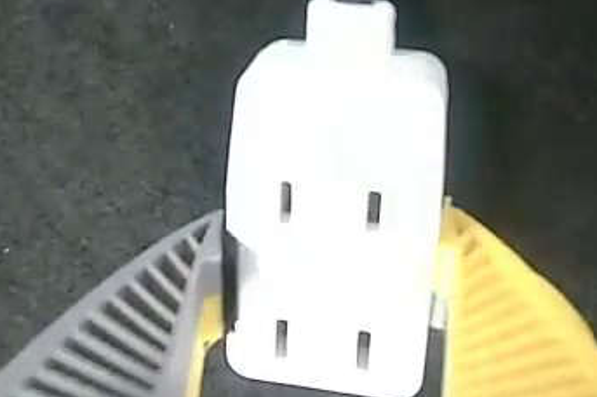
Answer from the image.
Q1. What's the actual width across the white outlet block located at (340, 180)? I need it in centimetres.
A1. 3.0 cm

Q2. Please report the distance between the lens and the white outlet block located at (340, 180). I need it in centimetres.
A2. 10.7 cm

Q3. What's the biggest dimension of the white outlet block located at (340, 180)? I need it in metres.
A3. 0.056 m

